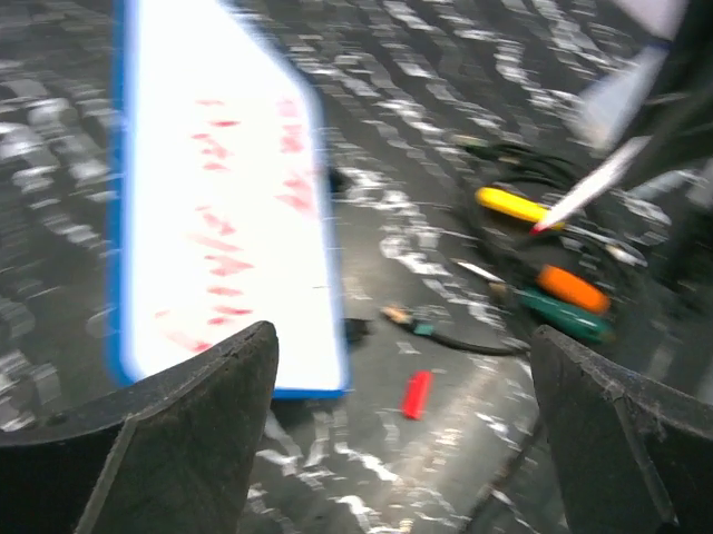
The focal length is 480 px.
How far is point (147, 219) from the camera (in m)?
0.24
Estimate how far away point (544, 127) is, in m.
0.57
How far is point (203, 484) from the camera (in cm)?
9.7
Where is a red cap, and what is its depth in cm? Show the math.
Pixel: (419, 384)
Edge pixels: (409, 417), (423, 370)
Apparent size = √((423 − 409)² + (417 − 370)²) = 49 px
True size ≈ 4.2 cm
Distance from the camera = focal length × true size ÷ apparent size = 480 × 4.2 ÷ 49 = 41.1 cm
